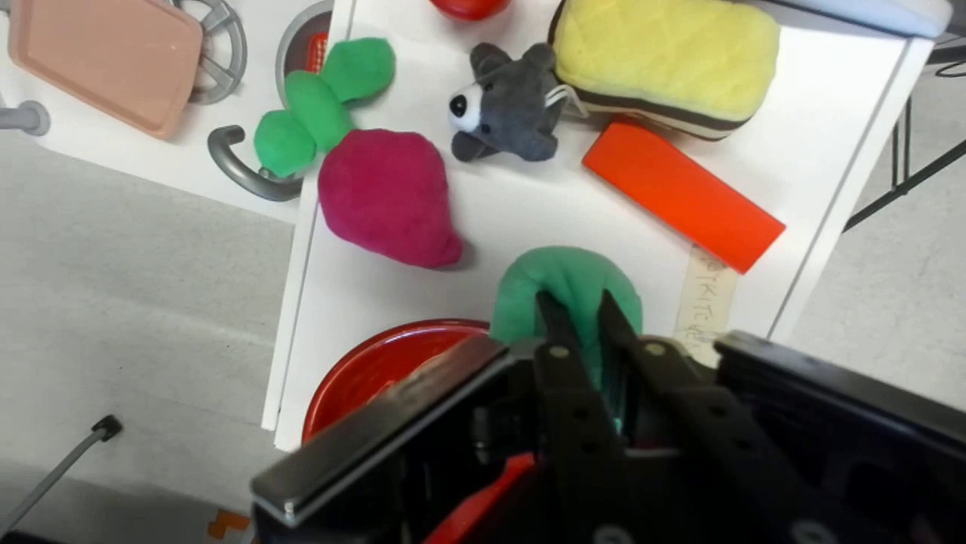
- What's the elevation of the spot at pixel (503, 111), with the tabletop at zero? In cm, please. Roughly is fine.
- ~5 centimetres
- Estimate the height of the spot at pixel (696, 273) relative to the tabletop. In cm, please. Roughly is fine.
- ~0 centimetres
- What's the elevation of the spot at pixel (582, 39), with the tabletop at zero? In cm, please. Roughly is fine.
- ~5 centimetres
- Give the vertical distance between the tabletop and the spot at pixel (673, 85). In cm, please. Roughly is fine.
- ~5 centimetres
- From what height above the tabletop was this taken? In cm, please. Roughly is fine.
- ~28 centimetres
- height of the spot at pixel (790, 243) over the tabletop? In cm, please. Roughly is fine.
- ~0 centimetres
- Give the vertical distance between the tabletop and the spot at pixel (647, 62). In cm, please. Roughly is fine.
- ~5 centimetres
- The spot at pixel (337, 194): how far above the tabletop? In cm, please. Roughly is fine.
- ~4 centimetres
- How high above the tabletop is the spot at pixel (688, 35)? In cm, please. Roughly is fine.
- ~5 centimetres
